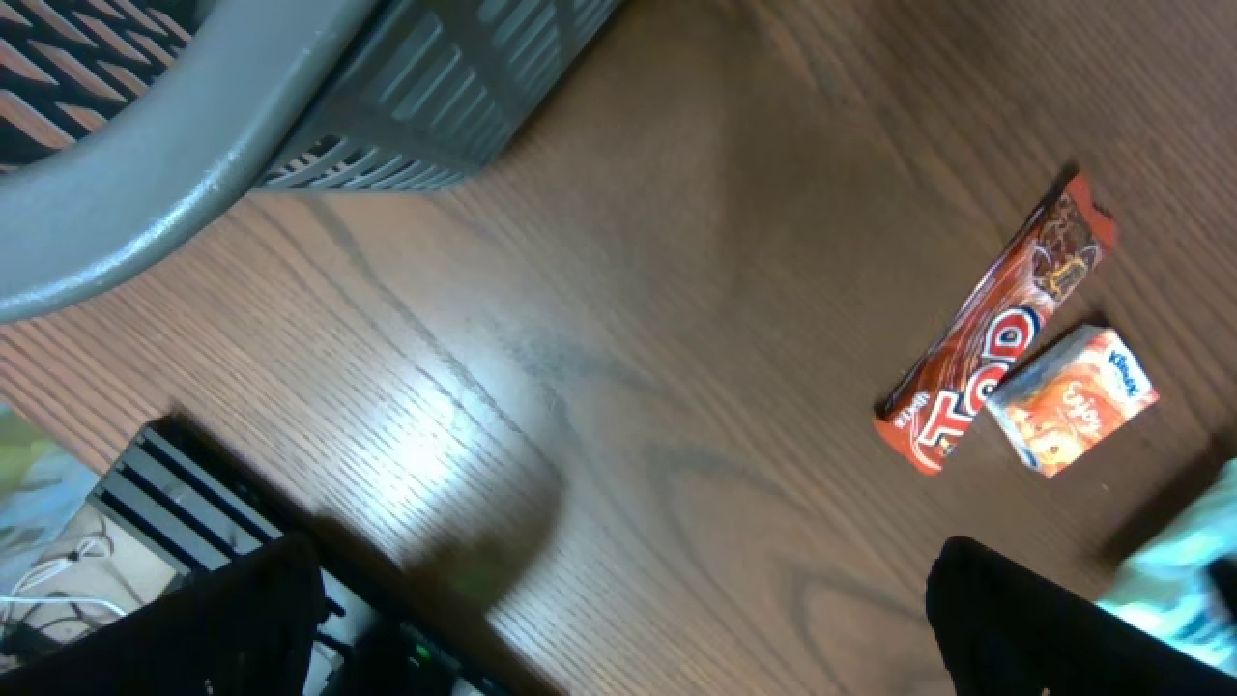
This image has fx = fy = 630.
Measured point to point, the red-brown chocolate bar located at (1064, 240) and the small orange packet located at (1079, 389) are 3 in apart.
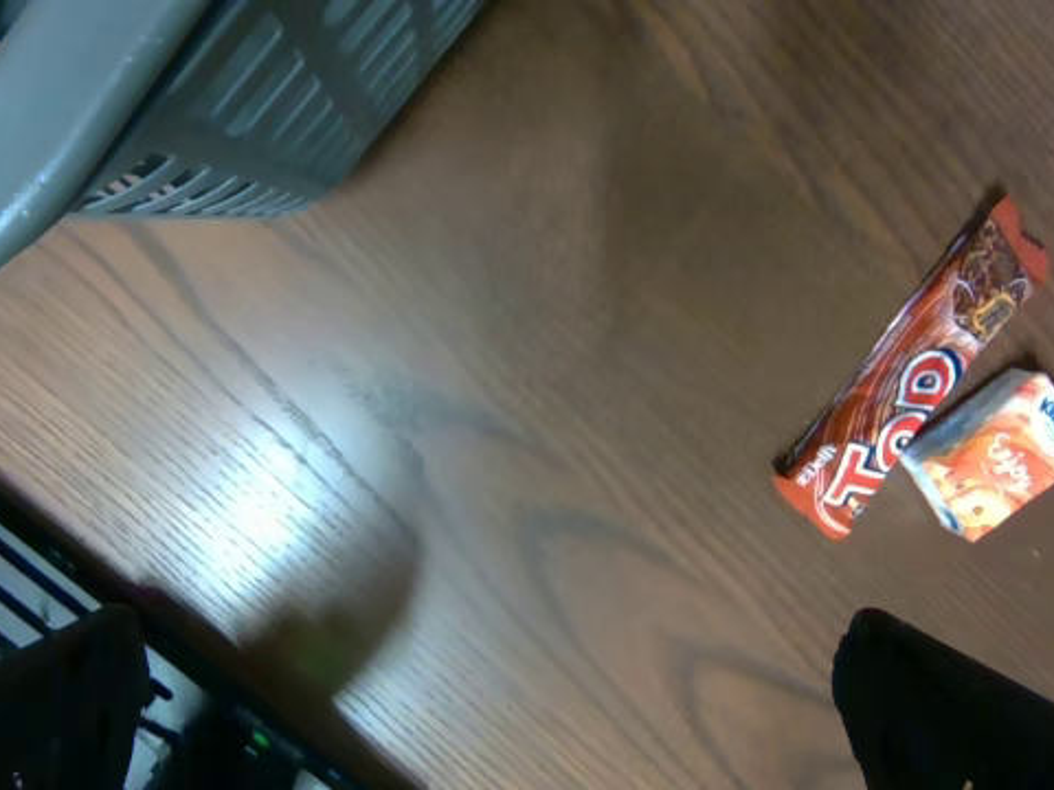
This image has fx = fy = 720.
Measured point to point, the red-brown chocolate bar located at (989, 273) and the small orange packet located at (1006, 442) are 3 in apart.
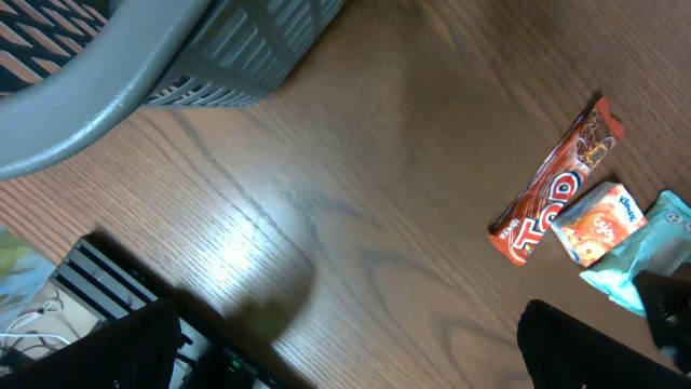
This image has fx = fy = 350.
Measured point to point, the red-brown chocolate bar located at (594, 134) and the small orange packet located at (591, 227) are 4 in apart.
